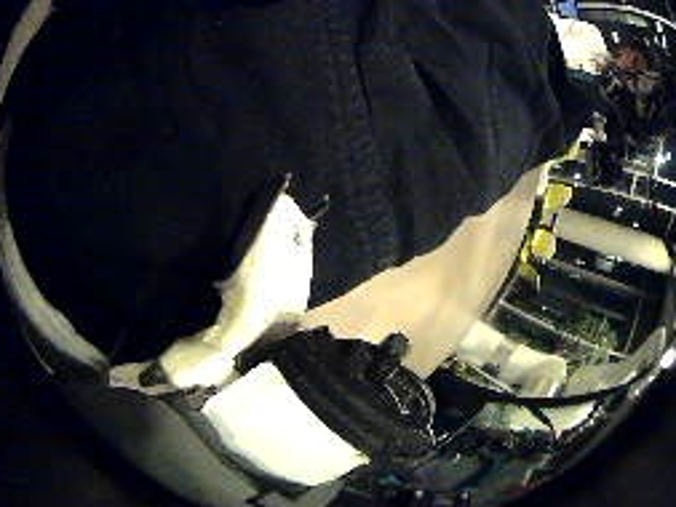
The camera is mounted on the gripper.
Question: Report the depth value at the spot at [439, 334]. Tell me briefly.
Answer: Estimated at 245 millimeters.

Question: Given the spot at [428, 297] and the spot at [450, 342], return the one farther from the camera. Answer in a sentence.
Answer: The more distant is the spot at [450, 342].

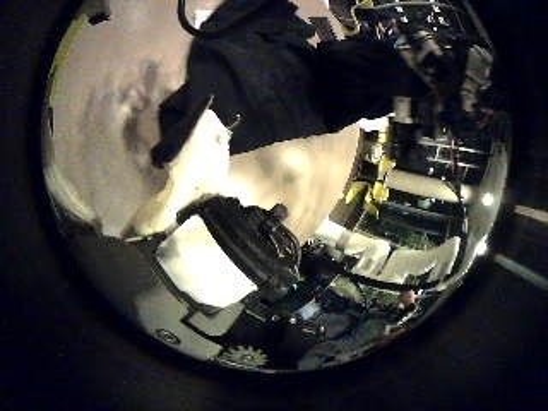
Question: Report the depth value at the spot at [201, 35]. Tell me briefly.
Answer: Estimated at 131 millimeters.

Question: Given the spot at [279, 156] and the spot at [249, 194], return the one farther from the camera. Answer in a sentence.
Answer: The more distant is the spot at [279, 156].

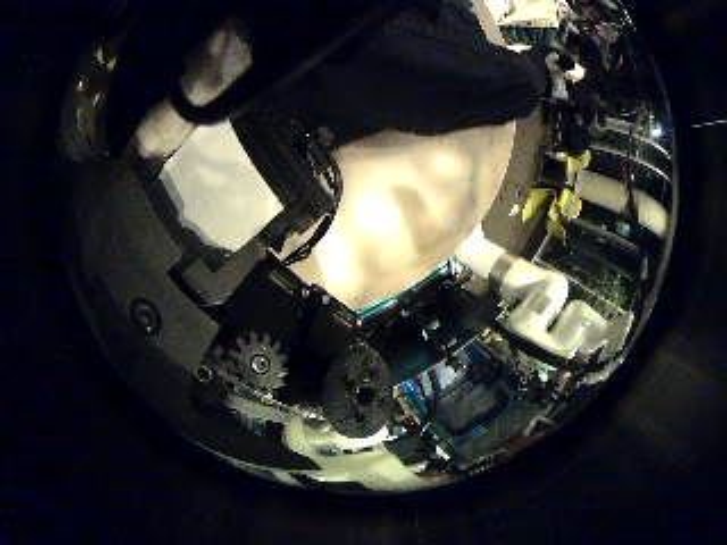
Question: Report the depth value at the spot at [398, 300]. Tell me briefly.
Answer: Estimated at 408 millimeters.

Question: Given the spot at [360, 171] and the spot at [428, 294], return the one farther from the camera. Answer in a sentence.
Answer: The more distant is the spot at [428, 294].

